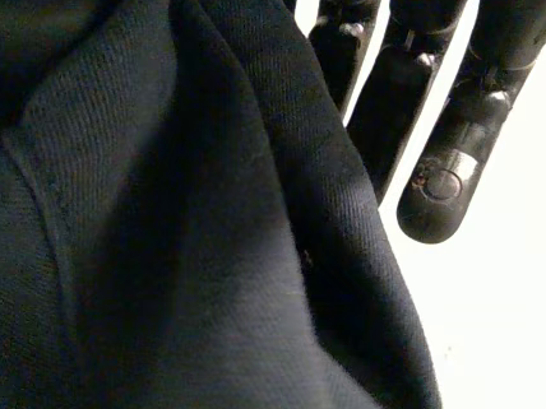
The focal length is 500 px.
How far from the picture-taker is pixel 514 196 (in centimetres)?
55.7

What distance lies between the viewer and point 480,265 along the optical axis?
1.751ft

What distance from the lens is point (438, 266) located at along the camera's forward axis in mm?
530

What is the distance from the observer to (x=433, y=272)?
1.731 feet

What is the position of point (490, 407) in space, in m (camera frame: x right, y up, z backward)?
(0.215, -0.201, -0.483)

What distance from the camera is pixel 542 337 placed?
0.51 metres

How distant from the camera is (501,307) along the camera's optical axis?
0.52 metres

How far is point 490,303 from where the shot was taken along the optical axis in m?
0.52

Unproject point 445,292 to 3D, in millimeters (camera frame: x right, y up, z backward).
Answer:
(181, -92, -521)

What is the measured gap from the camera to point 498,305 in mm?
519

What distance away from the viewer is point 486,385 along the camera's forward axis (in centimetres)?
49.0
